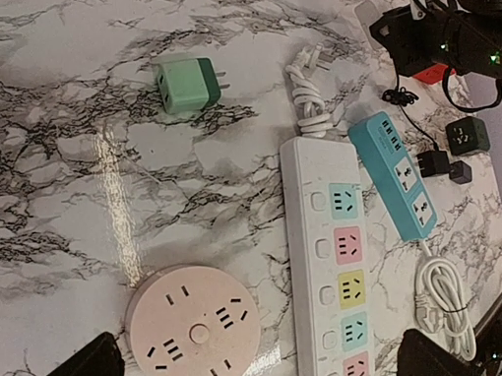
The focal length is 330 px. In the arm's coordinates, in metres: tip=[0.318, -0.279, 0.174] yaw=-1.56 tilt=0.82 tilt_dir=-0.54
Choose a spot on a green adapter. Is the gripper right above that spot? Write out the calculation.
Green adapter: at (187, 82)
Going straight down, the gripper lands at: (162, 304)
Error right in the image: about 0.013 m
Error up in the image: about 0.173 m
Image right, in the arm's axes = (cos(yaw), sin(yaw)) = (cos(-1.56), sin(-1.56)) = (0.011, -1.000)
Image up, in the arm's axes = (-sin(yaw), cos(yaw)) = (1.000, 0.011)
Move = error right * image right + error up * image up = 0.013 * (0.011, -1.000) + 0.173 * (1.000, 0.011) = (0.173, -0.011) m
New position = tip + move = (0.318, -0.279) + (0.173, -0.011) = (0.491, -0.290) m
Length of the move = sqrt(0.173^2 + (-0.011)^2) = 0.173 m
Lined up (within 0.02 m)? 0.173 >= 0.02, so no
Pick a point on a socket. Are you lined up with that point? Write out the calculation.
Socket: at (351, 281)
Going straight down, the gripper lands at: (162, 304)
Error right in the image: about 0.173 m
Error up in the image: about 0.008 m
Image right, in the arm's axes = (cos(yaw), sin(yaw)) = (cos(-1.56), sin(-1.56)) = (0.011, -1.000)
Image up, in the arm's axes = (-sin(yaw), cos(yaw)) = (1.000, 0.011)
Move = error right * image right + error up * image up = 0.173 * (0.011, -1.000) + 0.008 * (1.000, 0.011) = (0.010, -0.173) m
New position = tip + move = (0.318, -0.279) + (0.010, -0.173) = (0.328, -0.452) m
Length of the move = sqrt(0.010^2 + (-0.173)^2) = 0.173 m
Lined up (within 0.02 m)? 0.173 >= 0.02, so no
